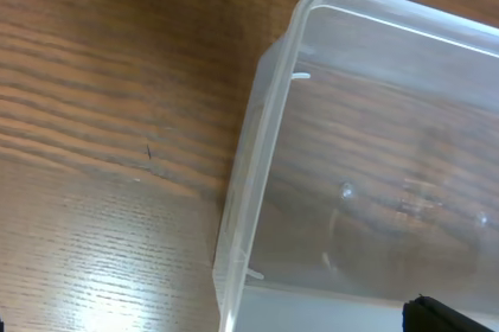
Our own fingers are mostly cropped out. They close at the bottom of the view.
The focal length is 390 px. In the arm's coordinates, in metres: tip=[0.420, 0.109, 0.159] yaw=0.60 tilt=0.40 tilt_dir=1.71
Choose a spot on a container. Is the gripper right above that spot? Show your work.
Container: at (409, 184)
Where the gripper would land: (170, 205)
Gap right in the image ≈ 0.178 m
Gap up in the image ≈ 0.013 m
Image right, in the arm's axes = (cos(yaw), sin(yaw)) = (cos(0.60), sin(0.60)) = (0.825, 0.565)
Image up, in the arm's axes = (-sin(yaw), cos(yaw)) = (-0.565, 0.825)
Move = gap right * image right + gap up * image up = 0.178 * (0.825, 0.565) + 0.013 * (-0.565, 0.825) = (0.140, 0.111) m
Target = tip + move = (0.420, 0.109) + (0.140, 0.111) = (0.560, 0.220) m
Distance to move = sqrt(0.140^2 + 0.111^2) = 0.179 m
Lined up (within 0.02 m)? 0.179 >= 0.02, so no
